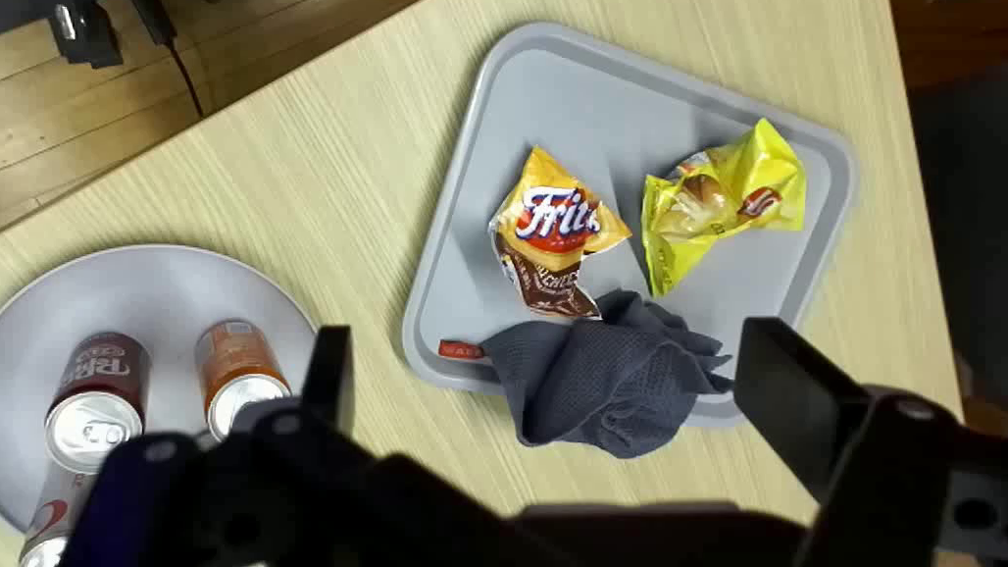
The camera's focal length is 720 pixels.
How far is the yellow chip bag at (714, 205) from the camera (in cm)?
60.0
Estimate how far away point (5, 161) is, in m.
1.192
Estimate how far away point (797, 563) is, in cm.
7.8
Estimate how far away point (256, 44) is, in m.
1.288
